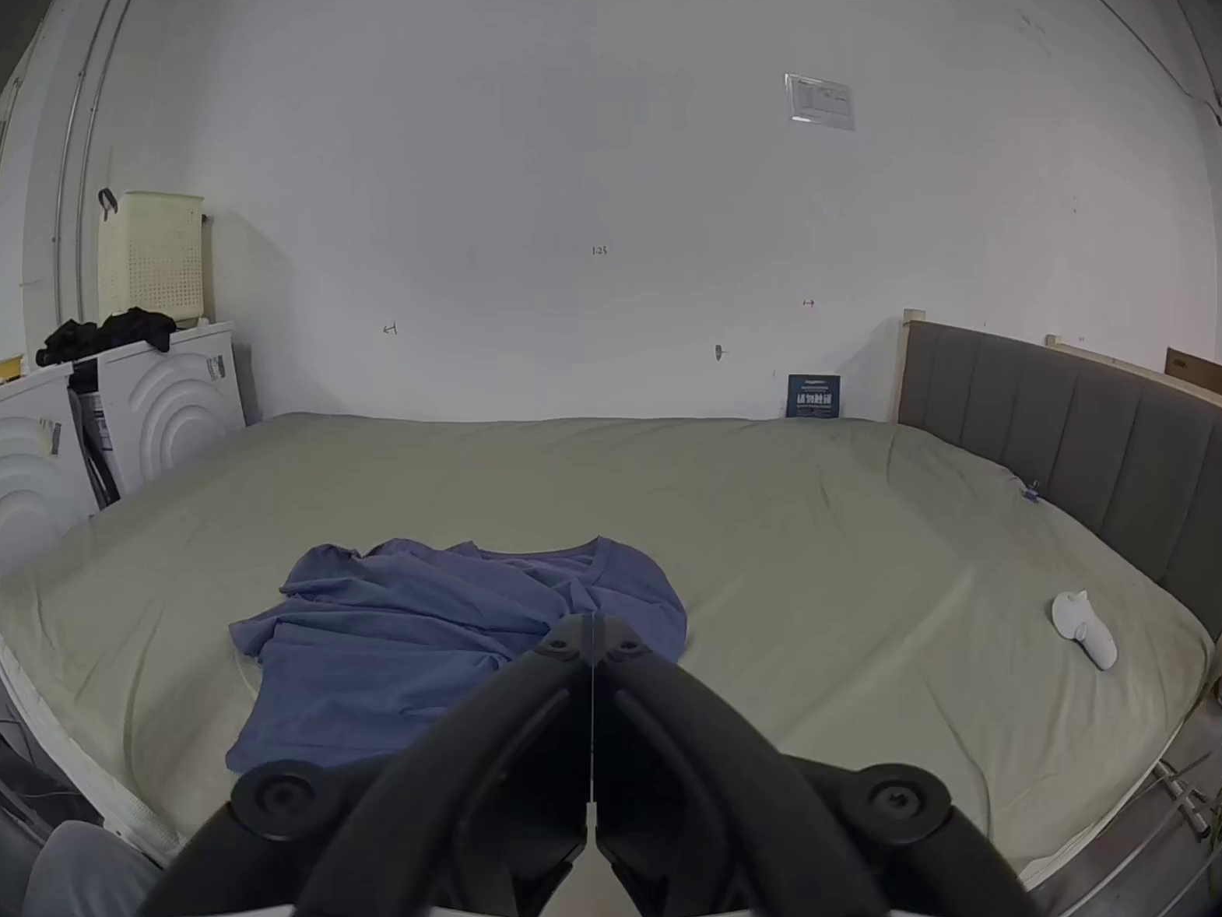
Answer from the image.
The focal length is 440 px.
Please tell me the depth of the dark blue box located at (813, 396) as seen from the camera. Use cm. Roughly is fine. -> 124 cm
